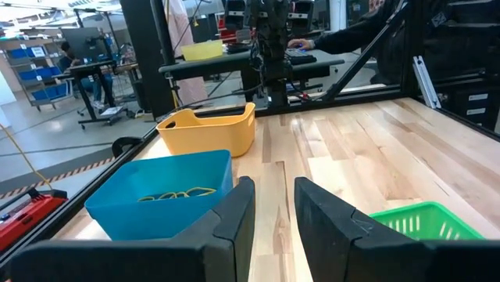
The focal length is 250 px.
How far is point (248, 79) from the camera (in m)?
1.103
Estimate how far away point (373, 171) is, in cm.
40.4
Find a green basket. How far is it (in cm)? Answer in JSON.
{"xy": [424, 220], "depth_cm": 24.3}
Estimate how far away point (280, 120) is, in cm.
69.1
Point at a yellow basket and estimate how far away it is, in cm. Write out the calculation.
Position in the image: (205, 50)
Endpoints: (182, 54), (222, 47)
Apparent size = √((222 - 182)² + (54 - 47)²) = 41 px
True size ≈ 18.8 cm
Depth = focal length · true size / apparent size = 250 · 18.8 / 41 = 114.6 cm
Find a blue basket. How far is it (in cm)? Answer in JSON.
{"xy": [133, 219], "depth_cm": 32.3}
